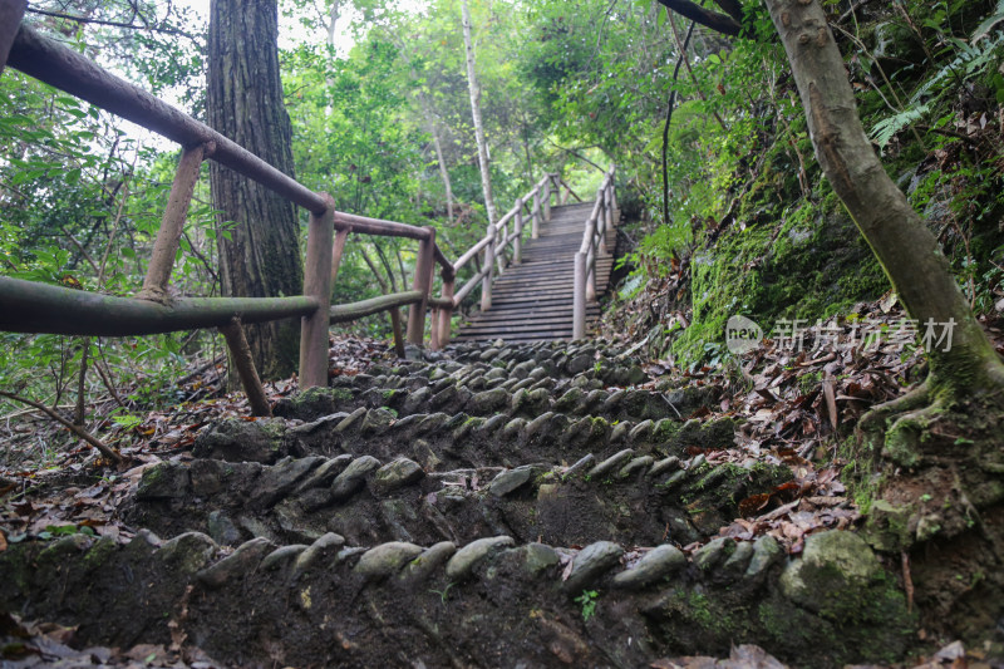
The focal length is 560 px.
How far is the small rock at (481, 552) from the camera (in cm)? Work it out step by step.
Edges: (447, 577), (510, 537)
Actual size ~ 19.0 cm
Size in the image = sqrt((510 - 447)**2 + (577 - 537)**2) = 75 px
Depth = focal length * actual size / size in the image = 560 * 19.0 / 75 = 141.9 cm
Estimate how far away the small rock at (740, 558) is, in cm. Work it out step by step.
Edges: (747, 541), (730, 571)
Actual size ~ 8.5 cm
Size in the image = sqrt((747 - 730)**2 + (571 - 541)**2) = 34 px
Depth = focal length * actual size / size in the image = 560 * 8.5 / 34 = 140.0 cm
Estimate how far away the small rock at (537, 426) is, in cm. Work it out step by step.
Edges: (524, 434), (553, 412)
Actual size ~ 15.5 cm
Size in the image = sqrt((553 - 524)**2 + (434 - 412)**2) = 36 px
Depth = focal length * actual size / size in the image = 560 * 15.5 / 36 = 241.1 cm
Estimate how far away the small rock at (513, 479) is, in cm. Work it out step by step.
Edges: (488, 492), (532, 468)
Actual size ~ 16.5 cm
Size in the image = sqrt((532 - 488)**2 + (492 - 468)**2) = 50 px
Depth = focal length * actual size / size in the image = 560 * 16.5 / 50 = 184.8 cm
